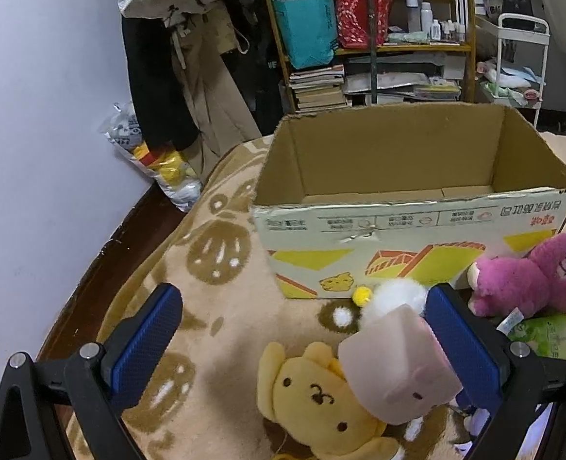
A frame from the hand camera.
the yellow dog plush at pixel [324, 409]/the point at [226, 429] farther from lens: point at [226, 429]
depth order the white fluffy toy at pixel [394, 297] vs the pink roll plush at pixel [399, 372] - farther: white fluffy toy
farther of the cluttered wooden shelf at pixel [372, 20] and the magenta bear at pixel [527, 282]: cluttered wooden shelf
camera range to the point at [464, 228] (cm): 17
